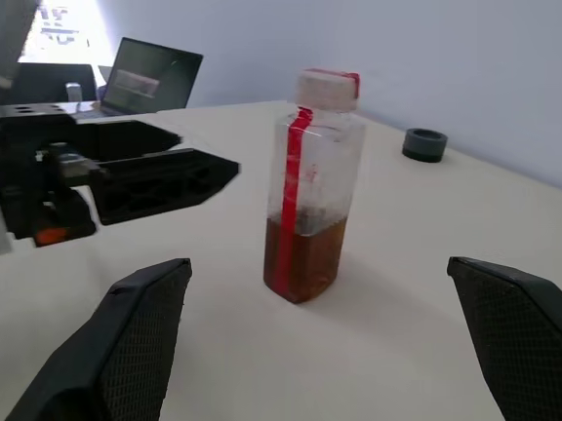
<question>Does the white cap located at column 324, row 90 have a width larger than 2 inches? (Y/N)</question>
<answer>N.</answer>
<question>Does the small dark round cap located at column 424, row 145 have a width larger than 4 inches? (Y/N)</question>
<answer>N.</answer>
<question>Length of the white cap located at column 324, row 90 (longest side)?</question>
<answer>1.4 inches.</answer>
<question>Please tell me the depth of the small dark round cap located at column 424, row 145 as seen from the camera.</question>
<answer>22.4 inches.</answer>
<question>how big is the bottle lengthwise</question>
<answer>6.1 inches.</answer>
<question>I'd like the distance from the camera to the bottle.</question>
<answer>8.6 inches.</answer>
